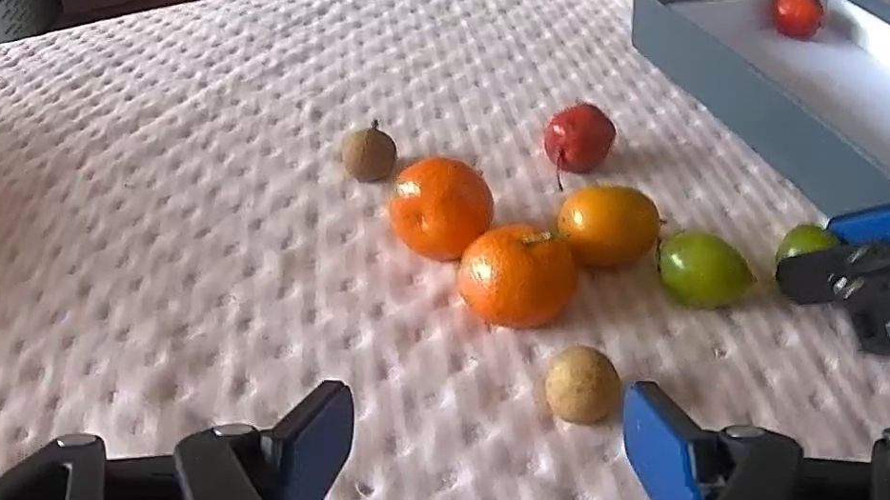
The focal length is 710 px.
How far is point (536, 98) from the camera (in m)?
0.386
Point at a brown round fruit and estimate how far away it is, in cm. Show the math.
Location: (580, 384)
Edges: (584, 346), (584, 425)
Size in the image = 425 - 346 = 79 px
Actual size ≈ 2.5 cm
Distance = focal length × actual size / size in the image = 710 × 2.5 / 79 = 22.5 cm
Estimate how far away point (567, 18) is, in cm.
47.8
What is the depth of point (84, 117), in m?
0.386
